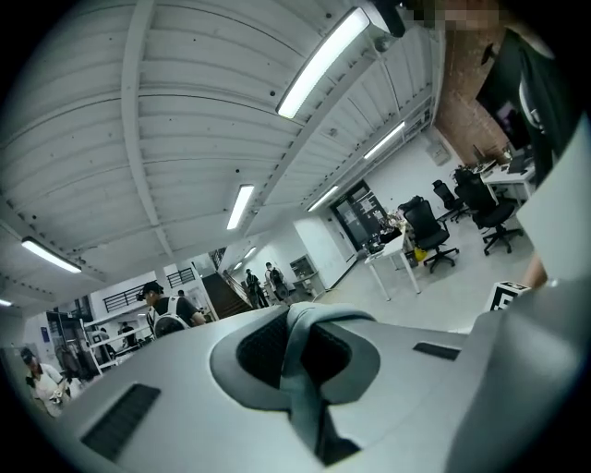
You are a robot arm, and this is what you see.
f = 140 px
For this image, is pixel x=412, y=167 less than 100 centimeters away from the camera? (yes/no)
No

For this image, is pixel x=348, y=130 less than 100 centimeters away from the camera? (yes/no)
No

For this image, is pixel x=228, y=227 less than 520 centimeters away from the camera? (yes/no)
Yes

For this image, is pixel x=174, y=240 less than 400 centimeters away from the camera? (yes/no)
Yes

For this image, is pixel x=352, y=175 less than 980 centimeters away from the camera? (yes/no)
Yes

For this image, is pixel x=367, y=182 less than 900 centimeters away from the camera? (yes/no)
Yes

